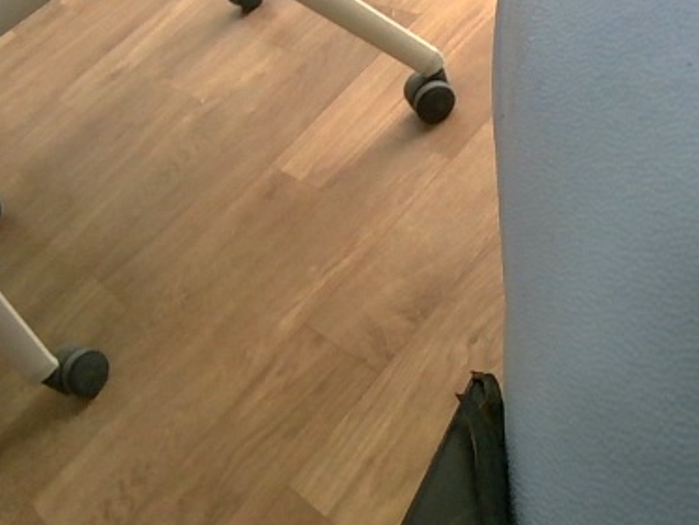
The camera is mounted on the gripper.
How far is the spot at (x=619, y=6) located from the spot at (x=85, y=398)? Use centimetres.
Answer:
81.3cm
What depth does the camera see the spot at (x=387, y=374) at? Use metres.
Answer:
0.660m
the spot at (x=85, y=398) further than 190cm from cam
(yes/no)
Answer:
no
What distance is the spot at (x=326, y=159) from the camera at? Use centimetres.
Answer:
88.1cm
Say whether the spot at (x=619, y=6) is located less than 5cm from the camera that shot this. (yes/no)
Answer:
no
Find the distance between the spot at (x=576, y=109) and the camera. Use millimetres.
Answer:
72mm
